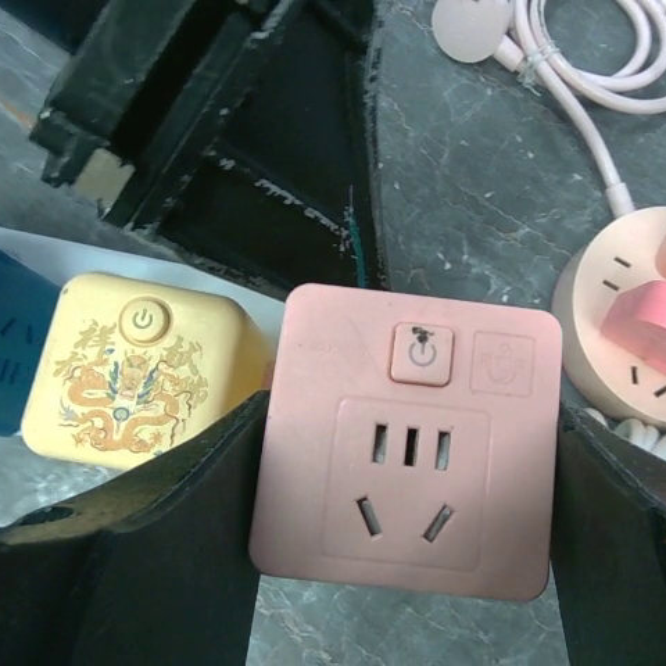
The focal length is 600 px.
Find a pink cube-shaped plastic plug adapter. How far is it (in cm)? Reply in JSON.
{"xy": [405, 484], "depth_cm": 11.6}
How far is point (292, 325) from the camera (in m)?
0.121
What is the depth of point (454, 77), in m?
0.311
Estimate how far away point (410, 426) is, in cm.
11.8
